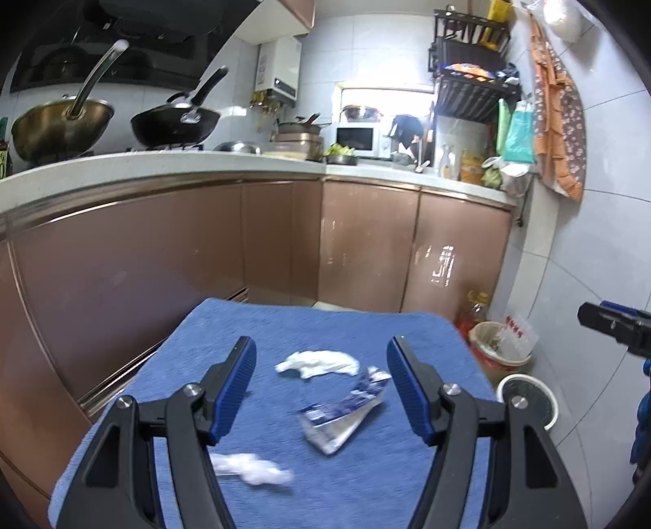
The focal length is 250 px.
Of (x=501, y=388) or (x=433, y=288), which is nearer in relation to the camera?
(x=501, y=388)

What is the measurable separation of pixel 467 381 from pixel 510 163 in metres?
0.792

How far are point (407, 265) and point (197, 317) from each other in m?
0.943

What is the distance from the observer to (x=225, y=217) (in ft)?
1.935

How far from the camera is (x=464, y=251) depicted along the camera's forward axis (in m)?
1.015

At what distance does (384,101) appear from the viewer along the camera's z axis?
1.449 m

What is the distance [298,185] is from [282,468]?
89.7 centimetres

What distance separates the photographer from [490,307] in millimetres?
1036

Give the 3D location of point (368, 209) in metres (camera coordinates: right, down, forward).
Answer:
(0.210, -0.297, 1.121)

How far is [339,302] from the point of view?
1.343 m

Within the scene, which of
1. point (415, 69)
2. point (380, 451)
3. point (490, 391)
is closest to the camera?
point (380, 451)

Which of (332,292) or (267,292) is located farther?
(332,292)

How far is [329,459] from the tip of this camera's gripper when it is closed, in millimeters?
212

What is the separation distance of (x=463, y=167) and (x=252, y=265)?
139.1cm

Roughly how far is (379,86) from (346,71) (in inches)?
10.26

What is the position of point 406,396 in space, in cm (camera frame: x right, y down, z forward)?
(3.3, 4.8, 8.6)

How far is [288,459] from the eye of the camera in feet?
0.766

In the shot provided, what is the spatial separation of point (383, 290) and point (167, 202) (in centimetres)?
104.0

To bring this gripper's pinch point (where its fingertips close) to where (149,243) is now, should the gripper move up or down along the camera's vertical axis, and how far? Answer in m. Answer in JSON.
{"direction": "up", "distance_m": 0.093}

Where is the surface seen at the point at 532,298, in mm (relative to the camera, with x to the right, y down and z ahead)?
(897, 106, 786)

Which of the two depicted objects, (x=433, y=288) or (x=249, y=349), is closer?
(x=249, y=349)

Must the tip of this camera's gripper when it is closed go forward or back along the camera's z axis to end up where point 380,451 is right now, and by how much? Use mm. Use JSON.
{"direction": "forward", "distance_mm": 116}

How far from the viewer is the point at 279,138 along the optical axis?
1404 millimetres

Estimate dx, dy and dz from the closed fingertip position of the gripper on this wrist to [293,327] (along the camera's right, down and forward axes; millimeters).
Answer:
(-58, 72, 362)

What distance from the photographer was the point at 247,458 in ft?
0.668

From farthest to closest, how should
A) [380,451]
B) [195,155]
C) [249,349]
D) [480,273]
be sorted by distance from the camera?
[480,273] > [195,155] > [380,451] > [249,349]

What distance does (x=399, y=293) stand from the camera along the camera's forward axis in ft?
3.933
